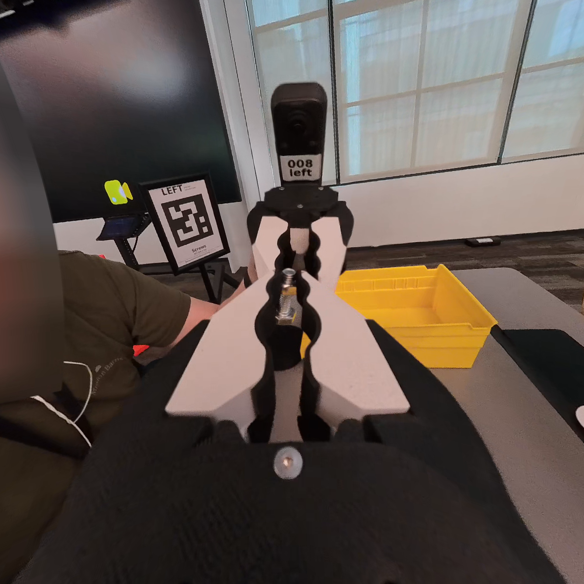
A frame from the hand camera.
Input: What's the as-the-crow-flies distance from pixel <372, 528> to the bolt located at <284, 303>? Reply in plain English.
Output: Best guess: 10.5 cm.
Input: the depth at the bolt located at <284, 303>? Reply in plain English.
Output: The camera is 14.0 cm from the bolt located at <284, 303>.
Input: Estimate, in the real 3D scene, the distance from pixel <206, 352> to pixel <566, 463>. Reply in plain English.
Output: roughly 43.2 cm
